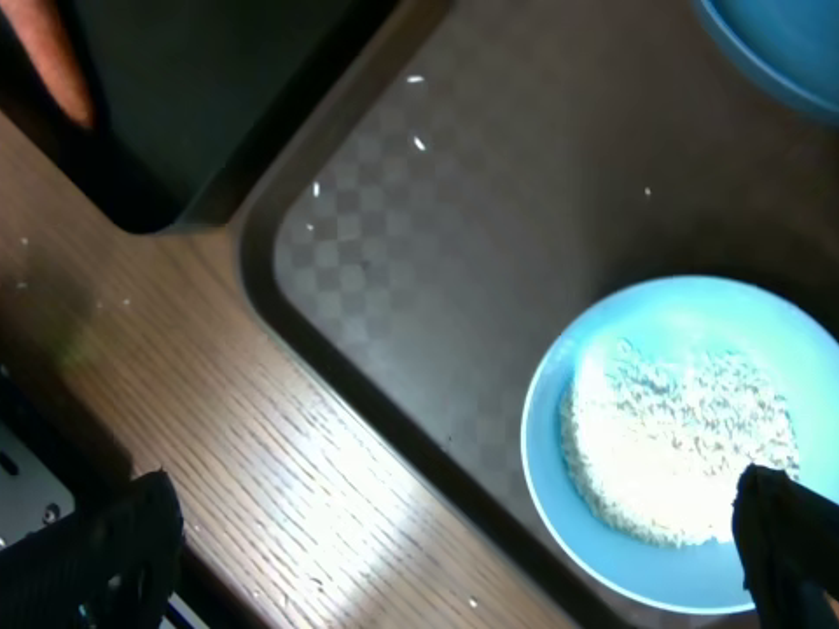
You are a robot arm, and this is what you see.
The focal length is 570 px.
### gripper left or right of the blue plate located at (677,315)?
left

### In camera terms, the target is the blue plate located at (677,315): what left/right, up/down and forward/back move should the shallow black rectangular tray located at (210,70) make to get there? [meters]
right 0.22 m, down 0.13 m, back 0.06 m

